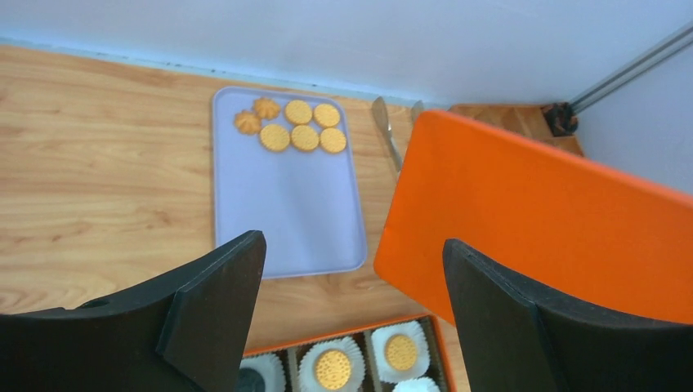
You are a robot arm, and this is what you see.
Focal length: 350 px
Q: Tell me if the wooden organiser at (x=289, y=351) is on the left or right side of the fingertips as seen in the image.
A: left
Q: Would moving the gripper left take it toward the golden cookie at (x=333, y=363)?
A: Yes
Q: Would moving the gripper ahead by 30 millimeters carry its fingertips past the golden cookie at (x=333, y=363)?
A: No
